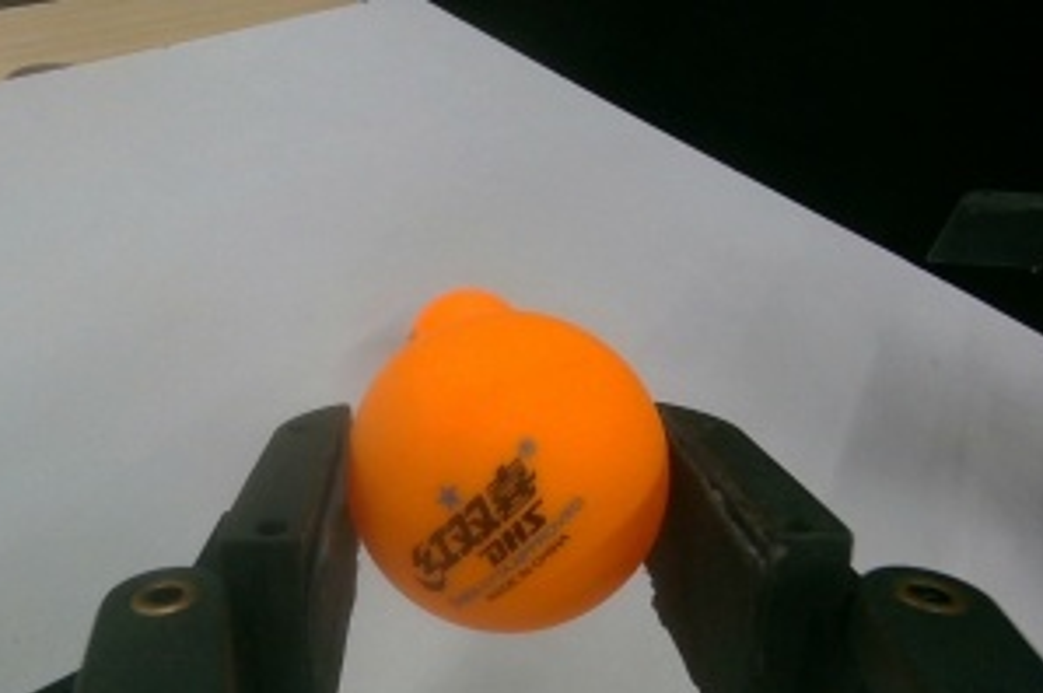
<question>How wide must the gripper open to fit around the orange table tennis ball (millimeters)? Just the number.</question>
<answer>32</answer>
<question>Distance of the orange table tennis ball from the lens (millimeters)? Just the number.</question>
<answer>69</answer>
